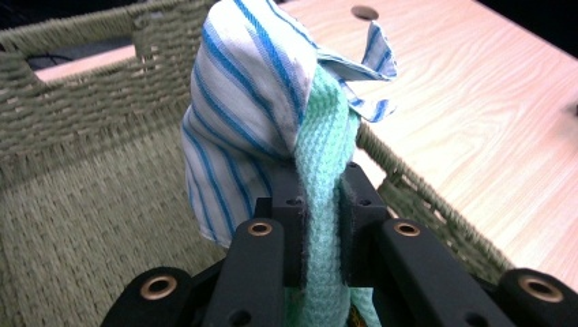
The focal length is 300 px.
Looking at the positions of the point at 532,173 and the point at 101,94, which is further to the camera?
the point at 532,173

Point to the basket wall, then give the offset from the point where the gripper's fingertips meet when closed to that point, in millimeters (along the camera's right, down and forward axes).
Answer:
[82,116], offset (-214, -54, 176)

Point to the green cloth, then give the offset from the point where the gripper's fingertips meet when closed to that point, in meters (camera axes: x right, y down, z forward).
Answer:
[329, 128], offset (0.004, -0.019, -0.015)

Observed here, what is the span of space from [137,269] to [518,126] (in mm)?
482

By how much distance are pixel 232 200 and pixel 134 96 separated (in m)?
0.240

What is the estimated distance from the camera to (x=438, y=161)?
1.135ft

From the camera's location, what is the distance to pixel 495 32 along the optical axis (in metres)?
0.529

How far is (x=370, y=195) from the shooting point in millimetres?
82

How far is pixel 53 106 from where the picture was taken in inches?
10.54

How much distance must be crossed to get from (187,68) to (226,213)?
0.785ft

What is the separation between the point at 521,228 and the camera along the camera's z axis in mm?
309

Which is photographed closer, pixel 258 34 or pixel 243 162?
pixel 258 34

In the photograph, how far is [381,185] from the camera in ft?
0.688

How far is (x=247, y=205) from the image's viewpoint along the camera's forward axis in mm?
127

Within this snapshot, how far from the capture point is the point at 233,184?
0.124 metres

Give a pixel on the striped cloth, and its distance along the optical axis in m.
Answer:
(239,87), 0.094 m

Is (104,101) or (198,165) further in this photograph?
(104,101)

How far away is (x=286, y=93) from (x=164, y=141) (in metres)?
0.256

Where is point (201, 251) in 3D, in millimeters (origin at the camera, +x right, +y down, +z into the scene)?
(-76, 76, 255)

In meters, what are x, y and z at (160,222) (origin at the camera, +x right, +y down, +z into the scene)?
(-0.115, 0.053, 0.264)
